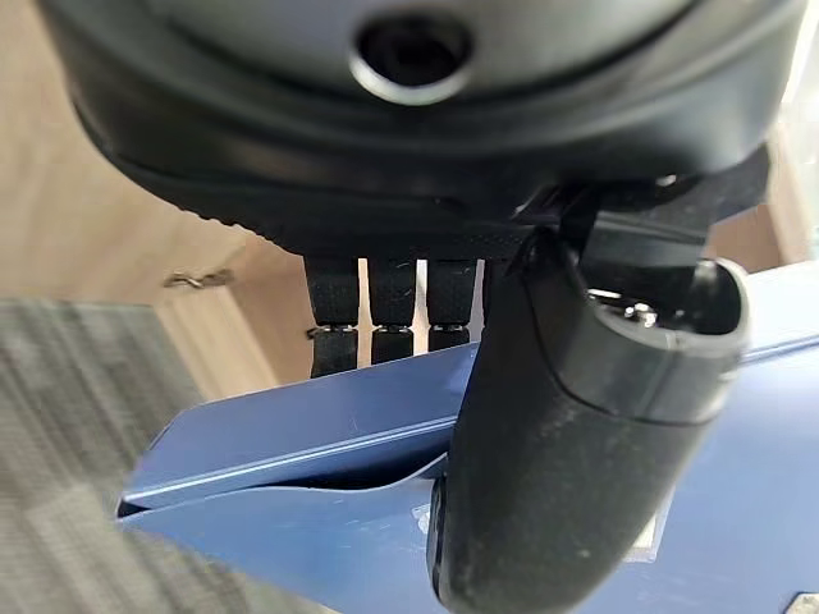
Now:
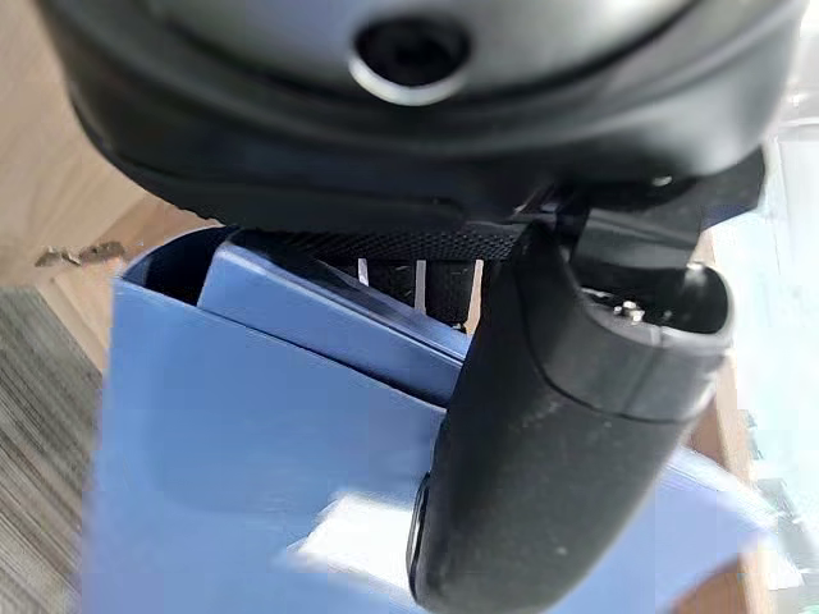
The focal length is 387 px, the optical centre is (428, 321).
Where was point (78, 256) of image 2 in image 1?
[199, 280]
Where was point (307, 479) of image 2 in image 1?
hidden
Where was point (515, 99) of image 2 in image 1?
on the gripper
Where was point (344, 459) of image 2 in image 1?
hidden
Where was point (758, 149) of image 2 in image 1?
on the gripper
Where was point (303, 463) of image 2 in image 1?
hidden
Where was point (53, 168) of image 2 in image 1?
hidden
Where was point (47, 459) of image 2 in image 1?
hidden
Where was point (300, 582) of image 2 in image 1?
hidden
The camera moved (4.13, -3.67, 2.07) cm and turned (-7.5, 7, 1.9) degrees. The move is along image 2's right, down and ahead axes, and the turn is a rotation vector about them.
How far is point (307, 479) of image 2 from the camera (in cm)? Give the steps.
Match in image 1: hidden, so can't triangulate
Depth by eye ≈ 12.0 cm
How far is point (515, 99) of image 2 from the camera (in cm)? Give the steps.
Match in image 1: it moves with the camera, so can't triangulate
Depth by eye ≈ 4.9 cm
